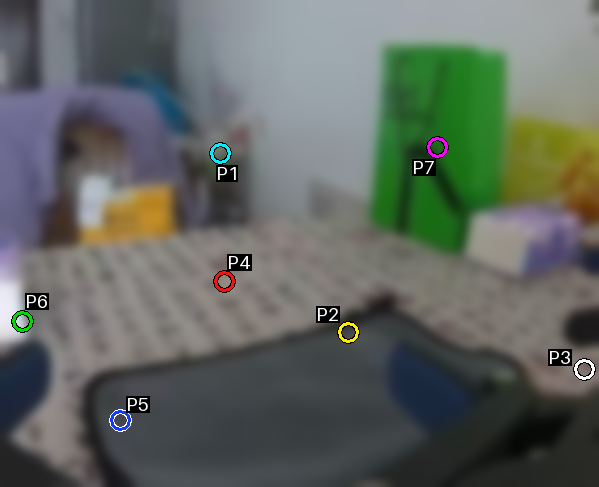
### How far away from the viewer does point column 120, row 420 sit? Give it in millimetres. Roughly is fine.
331 mm

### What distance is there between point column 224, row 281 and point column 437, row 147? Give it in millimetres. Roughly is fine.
341 mm

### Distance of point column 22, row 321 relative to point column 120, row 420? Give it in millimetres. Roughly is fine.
168 mm

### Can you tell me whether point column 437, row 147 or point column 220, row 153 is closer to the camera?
Point column 437, row 147

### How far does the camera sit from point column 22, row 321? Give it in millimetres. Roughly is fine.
428 mm

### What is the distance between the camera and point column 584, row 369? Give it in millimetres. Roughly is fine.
430 mm

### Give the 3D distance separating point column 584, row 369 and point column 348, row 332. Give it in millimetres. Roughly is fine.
229 mm

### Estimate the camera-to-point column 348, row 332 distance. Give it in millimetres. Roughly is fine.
478 mm

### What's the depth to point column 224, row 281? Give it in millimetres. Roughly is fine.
598 mm

